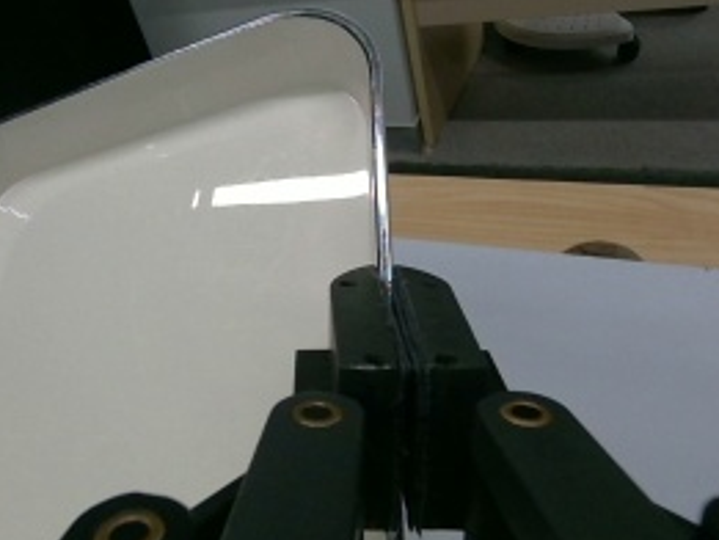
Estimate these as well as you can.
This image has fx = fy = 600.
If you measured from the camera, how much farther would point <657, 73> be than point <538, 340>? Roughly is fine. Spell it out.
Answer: One hundred twenty-nine centimetres.
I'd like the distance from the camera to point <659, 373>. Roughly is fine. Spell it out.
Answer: Twenty-eight centimetres.
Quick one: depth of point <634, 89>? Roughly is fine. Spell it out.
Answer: One hundred fifty-seven centimetres.
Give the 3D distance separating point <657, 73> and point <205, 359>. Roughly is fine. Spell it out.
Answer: One hundred seventy-five centimetres.
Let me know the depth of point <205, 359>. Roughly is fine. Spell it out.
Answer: Fifteen centimetres.
